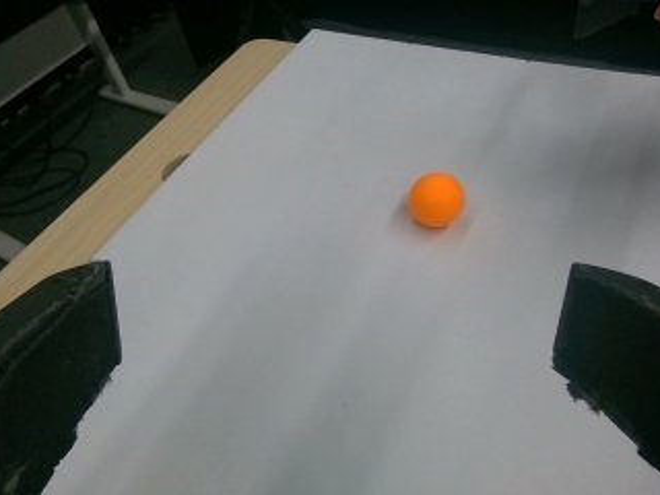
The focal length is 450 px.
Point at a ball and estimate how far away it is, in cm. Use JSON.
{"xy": [438, 199], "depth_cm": 31.6}
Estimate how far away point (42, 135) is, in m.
1.719
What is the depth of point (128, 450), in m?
0.277
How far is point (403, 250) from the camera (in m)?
0.336
